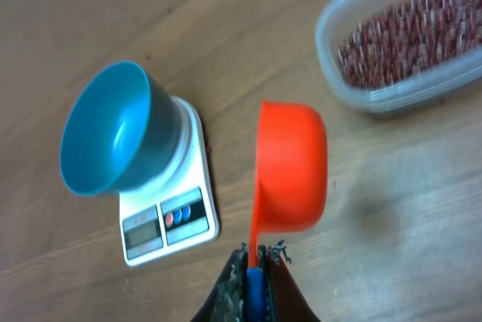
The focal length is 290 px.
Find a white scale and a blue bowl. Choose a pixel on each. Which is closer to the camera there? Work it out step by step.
White scale: pixel (168, 210), depth ≈ 36.4 cm
Blue bowl: pixel (120, 139), depth ≈ 41.9 cm
Compare the depths: 36.4 < 41.9
Closer: white scale
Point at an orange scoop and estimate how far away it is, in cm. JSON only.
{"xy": [293, 141], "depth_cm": 9.2}
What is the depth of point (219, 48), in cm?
43.6
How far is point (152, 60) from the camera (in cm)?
51.5
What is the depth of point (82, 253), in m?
0.456
